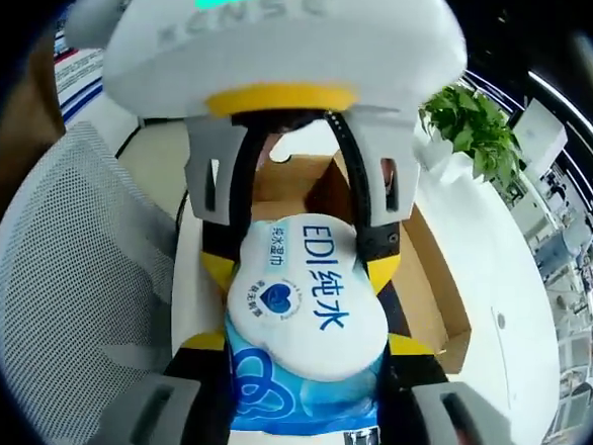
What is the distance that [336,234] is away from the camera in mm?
120

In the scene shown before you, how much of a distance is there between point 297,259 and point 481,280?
47.3 cm

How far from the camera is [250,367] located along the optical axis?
0.07m

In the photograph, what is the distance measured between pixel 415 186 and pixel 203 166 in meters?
0.10

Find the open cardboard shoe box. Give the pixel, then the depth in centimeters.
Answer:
(433,286), 26.2 centimeters

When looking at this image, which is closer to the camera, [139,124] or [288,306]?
[288,306]

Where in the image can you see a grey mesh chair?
(84, 266)

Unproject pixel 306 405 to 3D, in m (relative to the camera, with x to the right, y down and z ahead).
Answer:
(0.003, 0.069, 0.059)

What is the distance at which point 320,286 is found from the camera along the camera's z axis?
0.09 m

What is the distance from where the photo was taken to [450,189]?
1.696 feet

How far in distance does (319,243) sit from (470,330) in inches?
11.22

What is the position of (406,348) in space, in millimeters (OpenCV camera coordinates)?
(50, 57, 75)

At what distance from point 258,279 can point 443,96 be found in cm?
61.1

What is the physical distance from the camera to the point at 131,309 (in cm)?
16.3

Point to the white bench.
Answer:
[498,277]

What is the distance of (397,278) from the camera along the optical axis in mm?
255

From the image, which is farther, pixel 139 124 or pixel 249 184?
pixel 139 124

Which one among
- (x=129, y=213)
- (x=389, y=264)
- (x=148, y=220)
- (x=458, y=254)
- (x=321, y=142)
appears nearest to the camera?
(x=389, y=264)

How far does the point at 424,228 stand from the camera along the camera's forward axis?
0.30 metres

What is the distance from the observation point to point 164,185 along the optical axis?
1.32m
